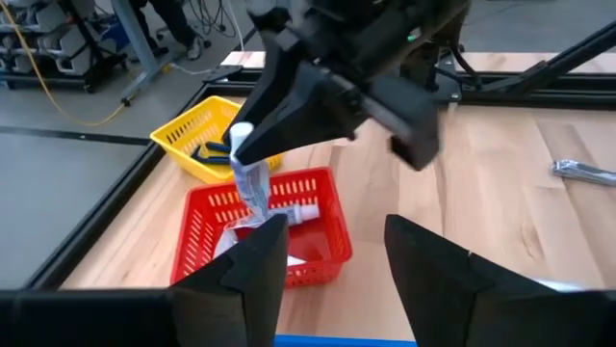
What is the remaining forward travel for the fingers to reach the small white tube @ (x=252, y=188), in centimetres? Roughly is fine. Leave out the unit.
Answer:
12
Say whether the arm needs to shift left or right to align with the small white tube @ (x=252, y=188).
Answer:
left
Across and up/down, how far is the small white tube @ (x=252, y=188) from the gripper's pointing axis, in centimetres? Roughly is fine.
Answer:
left: 5, down: 3
